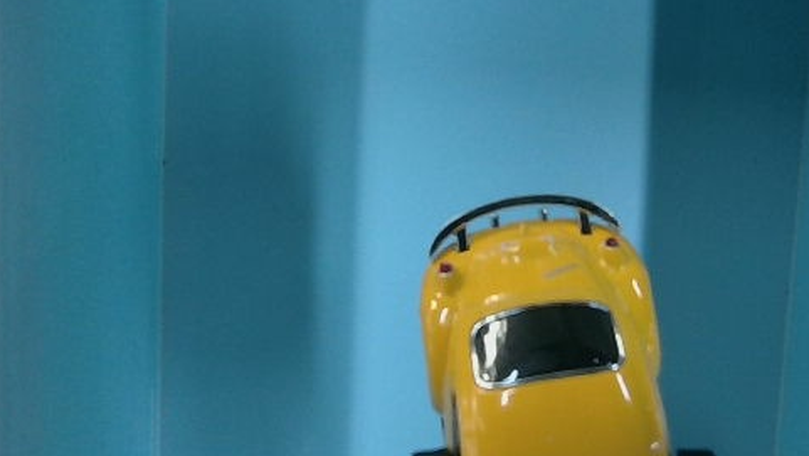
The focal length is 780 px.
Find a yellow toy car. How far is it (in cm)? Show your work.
Location: (540, 328)
Endpoints: (443, 425), (659, 401)
Size in the image = √((659 - 443)² + (425 - 401)²) = 217 px
True size ≈ 4.0 cm
Distance from the camera = focal length × true size / size in the image = 780 × 4.0 / 217 = 14.4 cm
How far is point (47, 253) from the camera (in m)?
0.171
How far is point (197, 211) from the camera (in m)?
0.250
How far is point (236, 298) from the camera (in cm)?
25.5
